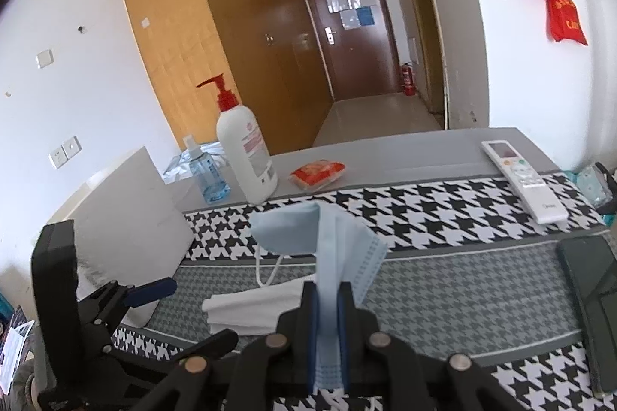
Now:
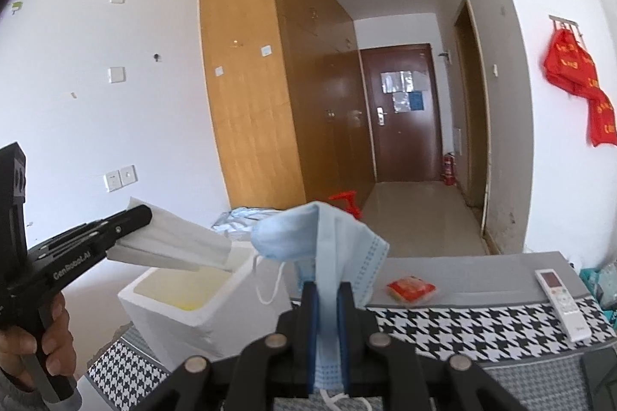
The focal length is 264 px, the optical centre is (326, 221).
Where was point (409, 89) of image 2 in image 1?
[357, 5]
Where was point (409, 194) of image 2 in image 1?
[369, 108]
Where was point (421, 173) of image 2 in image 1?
[380, 86]
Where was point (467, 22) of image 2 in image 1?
out of view
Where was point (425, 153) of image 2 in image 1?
[382, 66]
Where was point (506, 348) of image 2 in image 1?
[440, 231]
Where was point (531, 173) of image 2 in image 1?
[486, 67]
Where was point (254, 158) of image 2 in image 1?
[193, 96]
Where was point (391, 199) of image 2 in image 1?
[351, 115]
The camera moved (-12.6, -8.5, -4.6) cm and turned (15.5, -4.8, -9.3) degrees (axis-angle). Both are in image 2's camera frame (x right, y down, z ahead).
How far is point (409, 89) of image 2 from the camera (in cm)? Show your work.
Match in image 1: (357, 5)
Lens distortion: too large to triangulate
Estimated depth ≈ 322.5 cm
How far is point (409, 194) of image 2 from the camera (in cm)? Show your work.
Match in image 1: (369, 108)
Lens distortion: too large to triangulate
Estimated depth ≈ 322.0 cm
